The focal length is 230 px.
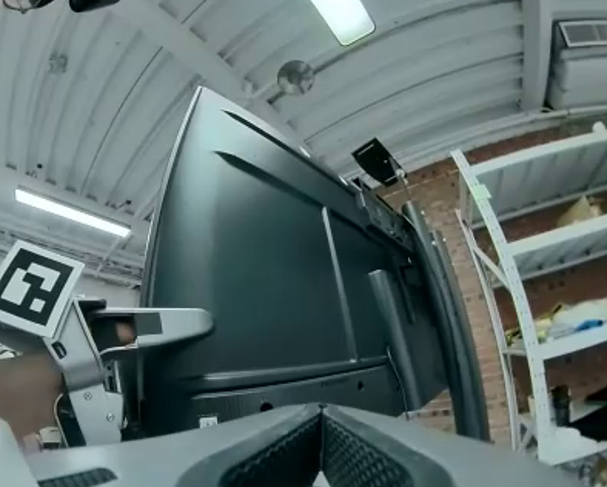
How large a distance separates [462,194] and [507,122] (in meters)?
0.954

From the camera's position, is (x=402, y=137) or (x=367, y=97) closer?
(x=367, y=97)

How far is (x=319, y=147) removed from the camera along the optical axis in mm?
2087

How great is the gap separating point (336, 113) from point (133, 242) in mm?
3107

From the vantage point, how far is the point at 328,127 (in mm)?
1908

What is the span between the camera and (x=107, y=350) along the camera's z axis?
14.4cm

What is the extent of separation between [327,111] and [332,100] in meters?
0.097

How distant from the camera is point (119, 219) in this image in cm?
238.0

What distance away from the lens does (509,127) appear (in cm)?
139.5

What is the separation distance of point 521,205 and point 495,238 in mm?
773

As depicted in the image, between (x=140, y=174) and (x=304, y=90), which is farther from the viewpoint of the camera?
(x=140, y=174)

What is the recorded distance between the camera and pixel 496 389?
0.938m

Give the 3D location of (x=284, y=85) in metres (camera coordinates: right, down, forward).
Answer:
(-0.113, -0.870, 1.215)

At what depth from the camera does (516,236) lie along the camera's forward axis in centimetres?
120.6

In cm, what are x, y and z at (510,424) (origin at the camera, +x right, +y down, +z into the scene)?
(118.0, 95.9, 75.9)

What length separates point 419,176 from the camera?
1810 mm
